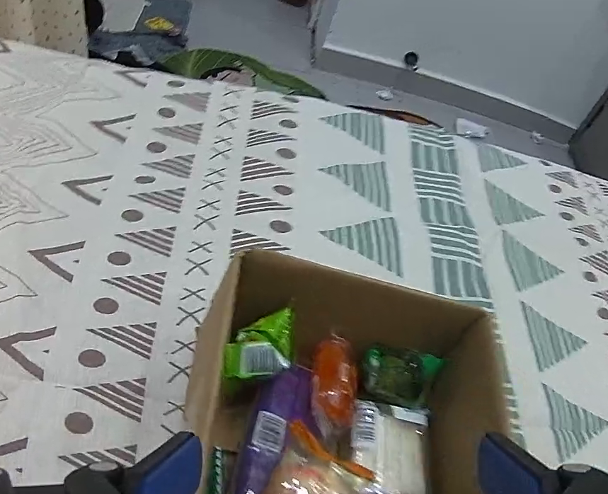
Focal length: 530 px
[INFO] pixel [507, 345] distance to camera: 40.8 cm
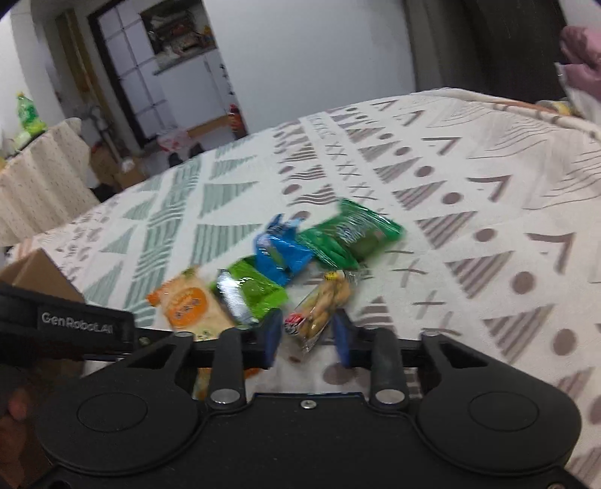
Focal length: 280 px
[INFO] pixel [187, 166] distance to camera: 43.6 cm
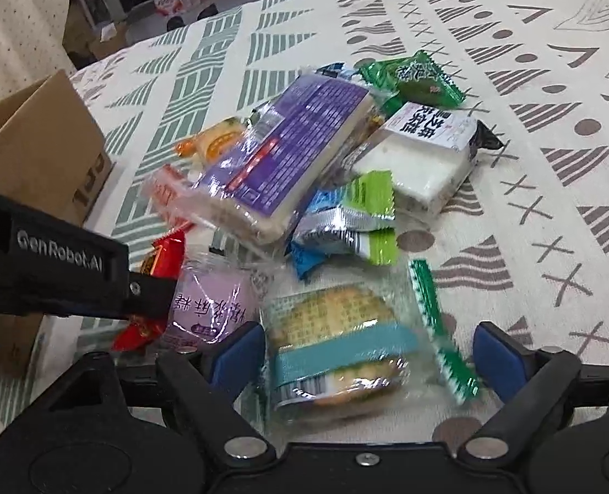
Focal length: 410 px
[INFO] pixel [574, 336] distance to camera: 12.8 cm
